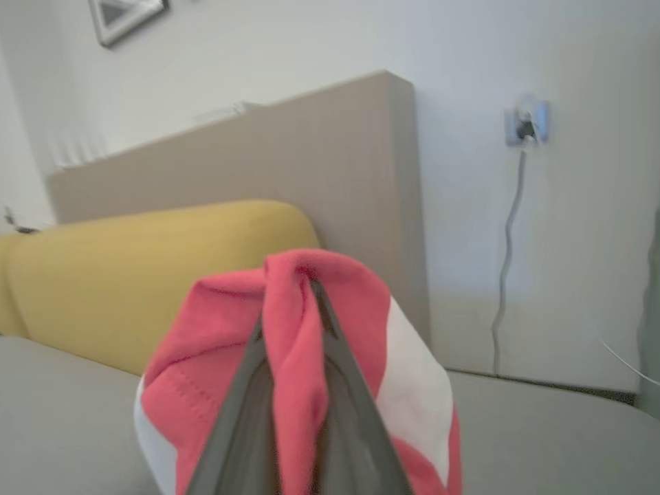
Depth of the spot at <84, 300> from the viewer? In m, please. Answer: 0.841 metres
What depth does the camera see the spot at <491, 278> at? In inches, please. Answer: 38.0 inches
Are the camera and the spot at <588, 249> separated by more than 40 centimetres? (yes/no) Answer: Yes
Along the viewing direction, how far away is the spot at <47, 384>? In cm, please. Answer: 66.7 centimetres
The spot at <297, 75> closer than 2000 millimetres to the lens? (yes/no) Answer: Yes
